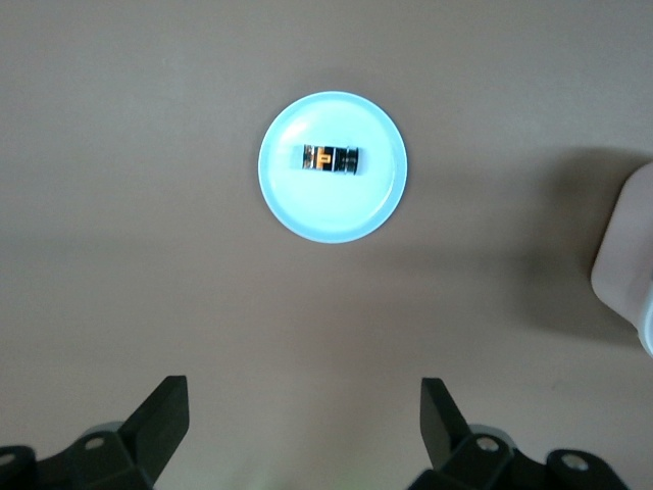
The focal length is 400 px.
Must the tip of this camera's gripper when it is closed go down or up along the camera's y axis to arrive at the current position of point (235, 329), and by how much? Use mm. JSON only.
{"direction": "down", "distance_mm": 55}

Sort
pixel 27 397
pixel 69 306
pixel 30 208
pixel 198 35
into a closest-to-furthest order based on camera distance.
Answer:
1. pixel 198 35
2. pixel 30 208
3. pixel 69 306
4. pixel 27 397

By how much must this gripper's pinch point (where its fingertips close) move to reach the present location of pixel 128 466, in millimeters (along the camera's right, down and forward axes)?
(-36, -13, -74)

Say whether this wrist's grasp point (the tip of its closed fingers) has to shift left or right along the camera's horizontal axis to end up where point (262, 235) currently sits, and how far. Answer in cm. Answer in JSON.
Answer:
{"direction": "left", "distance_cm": 8.1}

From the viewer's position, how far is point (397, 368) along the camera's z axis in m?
0.586

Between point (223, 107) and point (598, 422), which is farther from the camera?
point (598, 422)

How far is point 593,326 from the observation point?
557 millimetres

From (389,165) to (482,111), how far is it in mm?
132

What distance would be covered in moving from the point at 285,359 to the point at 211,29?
0.452m

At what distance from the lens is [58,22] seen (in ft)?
1.567

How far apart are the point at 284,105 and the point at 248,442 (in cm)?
51.5

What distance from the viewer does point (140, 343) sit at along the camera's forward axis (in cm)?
59.1

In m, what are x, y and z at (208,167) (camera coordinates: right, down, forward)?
(-0.159, -0.107, 0.518)

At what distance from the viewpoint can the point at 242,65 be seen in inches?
19.02

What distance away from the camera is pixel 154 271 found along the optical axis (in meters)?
0.559

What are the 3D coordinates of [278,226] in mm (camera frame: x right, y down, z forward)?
(-70, -31, 536)

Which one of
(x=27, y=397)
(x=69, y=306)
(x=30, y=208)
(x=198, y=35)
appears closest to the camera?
(x=198, y=35)

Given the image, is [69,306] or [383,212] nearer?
[383,212]

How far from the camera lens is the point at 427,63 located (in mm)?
475

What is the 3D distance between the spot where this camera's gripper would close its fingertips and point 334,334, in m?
0.416

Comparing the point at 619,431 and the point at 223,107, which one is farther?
the point at 619,431

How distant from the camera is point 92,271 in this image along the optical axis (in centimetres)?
56.2

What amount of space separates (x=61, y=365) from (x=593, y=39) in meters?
0.854

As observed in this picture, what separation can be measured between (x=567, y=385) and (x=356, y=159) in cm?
45.9

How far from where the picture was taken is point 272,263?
55.0 centimetres

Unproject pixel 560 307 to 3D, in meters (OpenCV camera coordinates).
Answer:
(0.324, 0.082, 0.552)

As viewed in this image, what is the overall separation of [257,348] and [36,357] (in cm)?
34.6
